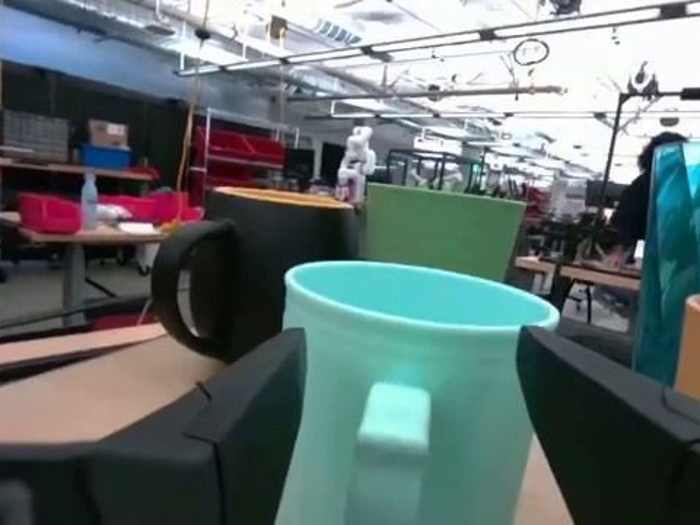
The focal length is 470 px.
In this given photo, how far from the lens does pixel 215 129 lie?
16.338ft

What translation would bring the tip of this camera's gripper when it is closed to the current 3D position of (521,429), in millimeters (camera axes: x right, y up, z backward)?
(33, -28, -20)

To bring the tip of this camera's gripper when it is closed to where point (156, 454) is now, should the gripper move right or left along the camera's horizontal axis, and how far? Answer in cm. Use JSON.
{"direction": "left", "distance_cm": 3.3}

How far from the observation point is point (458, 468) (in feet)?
0.398

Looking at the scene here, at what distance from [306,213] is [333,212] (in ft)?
0.058

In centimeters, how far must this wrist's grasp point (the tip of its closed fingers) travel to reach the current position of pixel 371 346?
1.3

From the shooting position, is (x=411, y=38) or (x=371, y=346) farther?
(x=411, y=38)

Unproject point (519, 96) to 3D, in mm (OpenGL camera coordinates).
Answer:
(1695, 1650, -4626)

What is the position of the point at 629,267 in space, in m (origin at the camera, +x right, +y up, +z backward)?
(1.474, -0.027, -2.423)

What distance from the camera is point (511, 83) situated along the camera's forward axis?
4588 mm

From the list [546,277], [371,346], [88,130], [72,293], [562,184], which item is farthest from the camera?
[562,184]

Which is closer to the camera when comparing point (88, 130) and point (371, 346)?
point (371, 346)

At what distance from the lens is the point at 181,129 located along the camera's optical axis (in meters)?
4.647

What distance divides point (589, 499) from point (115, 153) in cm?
451.1

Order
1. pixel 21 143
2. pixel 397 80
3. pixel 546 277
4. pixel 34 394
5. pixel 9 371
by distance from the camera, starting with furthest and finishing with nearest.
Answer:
pixel 397 80 > pixel 21 143 > pixel 546 277 > pixel 9 371 > pixel 34 394

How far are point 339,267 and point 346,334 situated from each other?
67 mm

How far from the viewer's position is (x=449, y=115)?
4.970 m

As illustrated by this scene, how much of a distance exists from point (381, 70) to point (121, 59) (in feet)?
8.571

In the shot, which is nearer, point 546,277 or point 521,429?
point 521,429

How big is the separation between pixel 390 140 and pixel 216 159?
6.141 feet

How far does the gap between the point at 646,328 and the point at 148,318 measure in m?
2.659

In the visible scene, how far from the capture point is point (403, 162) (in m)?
5.210

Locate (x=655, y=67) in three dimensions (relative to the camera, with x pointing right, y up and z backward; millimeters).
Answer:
(2551, 1626, -3815)

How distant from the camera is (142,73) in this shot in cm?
471.2

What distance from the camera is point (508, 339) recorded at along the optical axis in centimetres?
11.9

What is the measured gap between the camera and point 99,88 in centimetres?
414.8

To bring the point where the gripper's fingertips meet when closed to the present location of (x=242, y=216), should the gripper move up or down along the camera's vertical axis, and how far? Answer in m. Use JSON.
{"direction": "up", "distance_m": 0.044}
